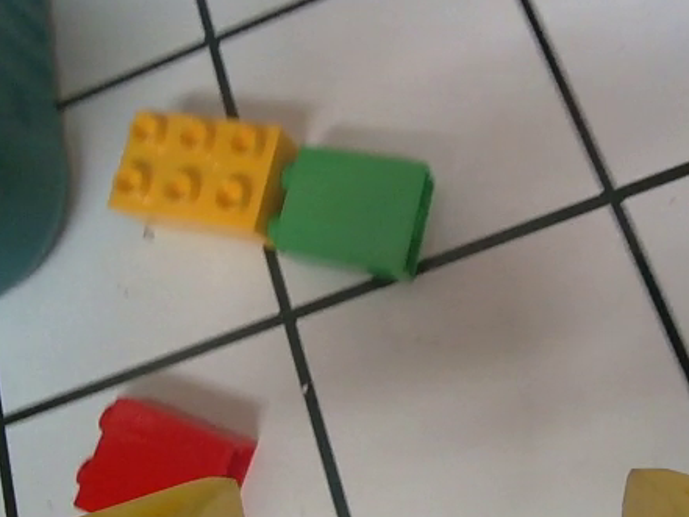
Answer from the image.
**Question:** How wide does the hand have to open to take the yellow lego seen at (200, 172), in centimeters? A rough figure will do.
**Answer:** 3

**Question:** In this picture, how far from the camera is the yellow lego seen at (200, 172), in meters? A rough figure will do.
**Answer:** 0.17

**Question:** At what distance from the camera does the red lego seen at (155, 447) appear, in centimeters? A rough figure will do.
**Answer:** 17

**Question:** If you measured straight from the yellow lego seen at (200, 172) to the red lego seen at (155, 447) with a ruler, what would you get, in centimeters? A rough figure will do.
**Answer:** 8

